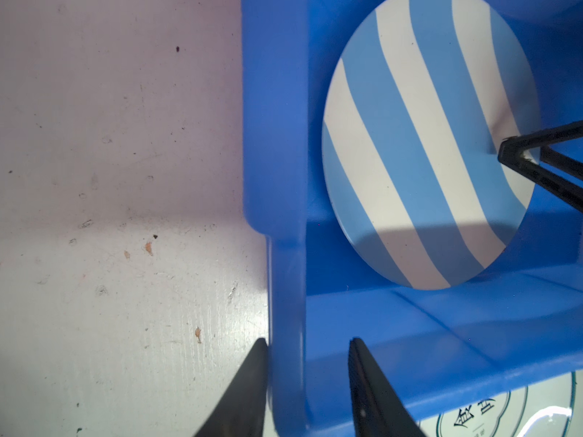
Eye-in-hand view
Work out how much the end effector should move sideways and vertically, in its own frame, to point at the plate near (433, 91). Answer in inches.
3.6 in to the right and 3.3 in up
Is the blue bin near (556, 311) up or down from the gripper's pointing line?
down
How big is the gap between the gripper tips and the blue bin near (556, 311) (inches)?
7.3 in
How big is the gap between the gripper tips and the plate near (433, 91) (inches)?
7.0 in
